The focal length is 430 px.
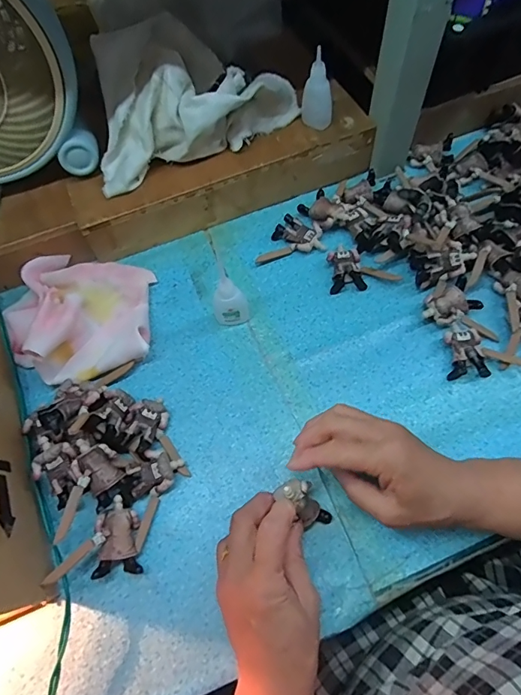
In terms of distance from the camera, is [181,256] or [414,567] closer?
[414,567]

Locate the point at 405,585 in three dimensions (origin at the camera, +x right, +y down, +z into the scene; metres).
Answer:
(0.117, 0.191, 0.346)

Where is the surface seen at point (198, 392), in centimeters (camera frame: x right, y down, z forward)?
(-6.1, 4.5, 42.5)

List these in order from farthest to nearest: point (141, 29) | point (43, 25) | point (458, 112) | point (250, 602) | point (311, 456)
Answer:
point (458, 112), point (141, 29), point (43, 25), point (311, 456), point (250, 602)

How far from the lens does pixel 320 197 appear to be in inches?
19.95

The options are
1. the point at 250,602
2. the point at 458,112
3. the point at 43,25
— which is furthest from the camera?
the point at 458,112

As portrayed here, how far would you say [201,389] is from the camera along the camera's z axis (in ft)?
1.399

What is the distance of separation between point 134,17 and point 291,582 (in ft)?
1.861

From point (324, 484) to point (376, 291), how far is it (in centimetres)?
21.2

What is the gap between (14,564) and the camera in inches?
12.37

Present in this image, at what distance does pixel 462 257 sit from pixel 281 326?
0.644 ft

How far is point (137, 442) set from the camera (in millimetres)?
396

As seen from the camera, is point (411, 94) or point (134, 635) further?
point (411, 94)

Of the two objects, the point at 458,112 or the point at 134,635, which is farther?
the point at 458,112

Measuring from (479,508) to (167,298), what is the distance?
0.351 m

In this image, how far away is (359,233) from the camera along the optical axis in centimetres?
48.3

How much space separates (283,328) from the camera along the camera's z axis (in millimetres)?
451

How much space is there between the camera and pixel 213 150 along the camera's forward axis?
48.1 centimetres

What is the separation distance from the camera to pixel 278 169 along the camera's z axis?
0.488 metres

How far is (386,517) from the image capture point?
0.317 m

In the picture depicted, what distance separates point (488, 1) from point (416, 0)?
0.387 feet

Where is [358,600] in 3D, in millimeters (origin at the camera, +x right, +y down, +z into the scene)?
(78, 201, 341)

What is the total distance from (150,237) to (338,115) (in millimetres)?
262
